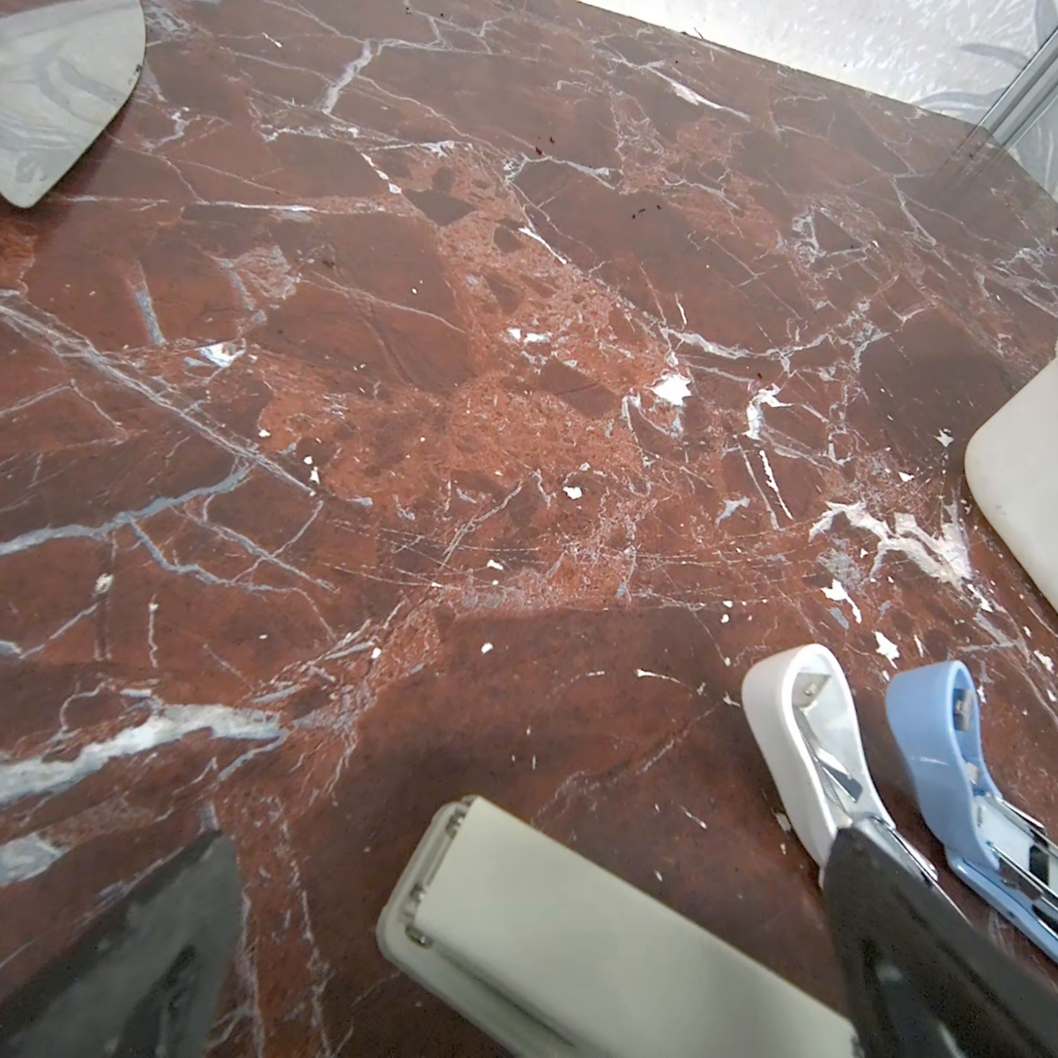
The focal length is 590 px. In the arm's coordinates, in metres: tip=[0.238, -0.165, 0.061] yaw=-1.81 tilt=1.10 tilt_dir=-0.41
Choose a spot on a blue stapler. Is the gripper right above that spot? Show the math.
Blue stapler: pixel (1029, 879)
Where the gripper would land: (490, 884)
Error right in the image ≈ 0.164 m
Error up in the image ≈ 0.006 m
Image right, in the arm's axes = (cos(yaw), sin(yaw)) = (cos(-1.81), sin(-1.81)) = (-0.237, -0.972)
Image up, in the arm's axes = (-sin(yaw), cos(yaw)) = (0.972, -0.237)
Move = error right × image right + error up × image up = 0.164 × (-0.237, -0.972) + 0.006 × (0.972, -0.237) = (-0.033, -0.161) m
Target = tip + move = (0.238, -0.165) + (-0.033, -0.161) = (0.205, -0.326) m
Distance to move = √((-0.033)² + (-0.161)²) = 0.164 m
Lined up (within 0.02 m)? 0.164 ≥ 0.02, so no
